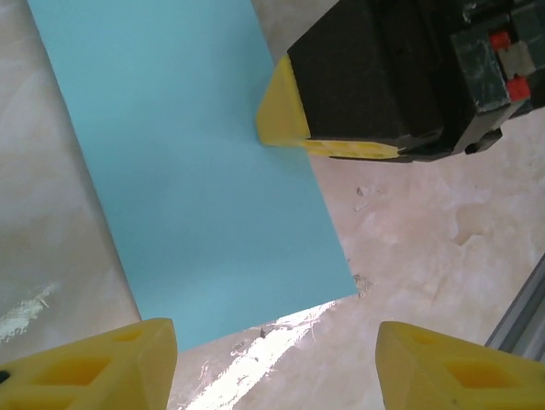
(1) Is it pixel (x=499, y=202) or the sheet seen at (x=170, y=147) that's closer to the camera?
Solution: The sheet seen at (x=170, y=147).
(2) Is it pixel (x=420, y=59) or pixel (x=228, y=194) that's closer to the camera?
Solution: Pixel (x=420, y=59).
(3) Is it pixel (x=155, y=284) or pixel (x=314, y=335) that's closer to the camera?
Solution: Pixel (x=155, y=284).
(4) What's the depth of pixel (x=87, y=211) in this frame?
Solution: Approximately 6.1 in.
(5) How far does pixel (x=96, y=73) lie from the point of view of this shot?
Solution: Approximately 6.5 in.
